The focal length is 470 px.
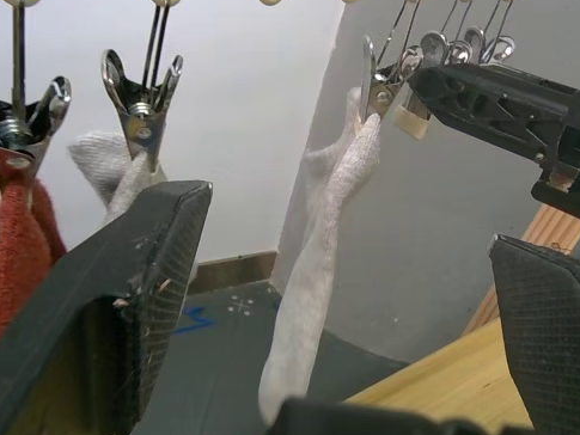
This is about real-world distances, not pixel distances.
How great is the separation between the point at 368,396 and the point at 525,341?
319 millimetres

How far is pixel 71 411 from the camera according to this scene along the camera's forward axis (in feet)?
0.218

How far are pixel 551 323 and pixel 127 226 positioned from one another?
7.3 centimetres

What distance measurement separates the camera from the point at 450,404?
37.4cm

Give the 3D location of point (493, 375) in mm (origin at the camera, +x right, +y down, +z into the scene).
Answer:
(175, 137, 398)

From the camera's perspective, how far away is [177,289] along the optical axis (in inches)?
3.20

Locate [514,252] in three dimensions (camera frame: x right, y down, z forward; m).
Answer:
(0.047, 0.007, 0.095)

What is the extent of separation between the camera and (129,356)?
0.068m

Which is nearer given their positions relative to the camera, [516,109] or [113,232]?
[113,232]

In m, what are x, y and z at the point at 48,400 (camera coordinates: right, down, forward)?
(-0.031, 0.024, 0.063)

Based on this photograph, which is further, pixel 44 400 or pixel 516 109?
pixel 516 109

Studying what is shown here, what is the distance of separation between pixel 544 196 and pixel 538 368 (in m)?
0.123

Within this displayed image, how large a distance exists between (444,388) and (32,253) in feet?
1.100

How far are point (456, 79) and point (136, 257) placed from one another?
6.28 inches

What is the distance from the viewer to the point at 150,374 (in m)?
0.075

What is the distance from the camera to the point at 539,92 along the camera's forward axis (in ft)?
0.543

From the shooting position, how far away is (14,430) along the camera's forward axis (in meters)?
0.058

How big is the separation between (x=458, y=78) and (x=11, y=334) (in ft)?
0.575

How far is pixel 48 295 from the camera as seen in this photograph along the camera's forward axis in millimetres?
65

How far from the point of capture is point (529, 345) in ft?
0.275
